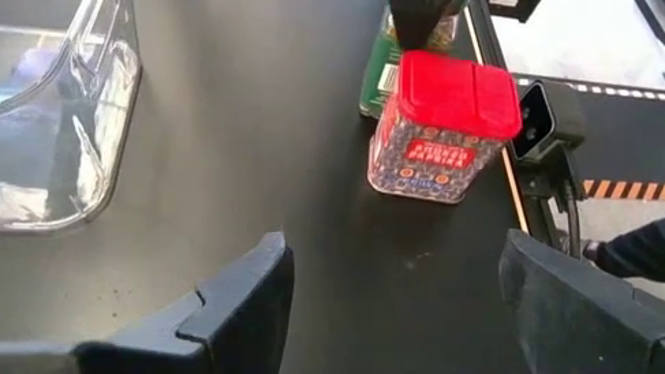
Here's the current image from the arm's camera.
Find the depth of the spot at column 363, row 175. 29.1cm
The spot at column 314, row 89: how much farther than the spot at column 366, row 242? 5.8cm
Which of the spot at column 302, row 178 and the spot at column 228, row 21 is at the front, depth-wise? the spot at column 302, row 178
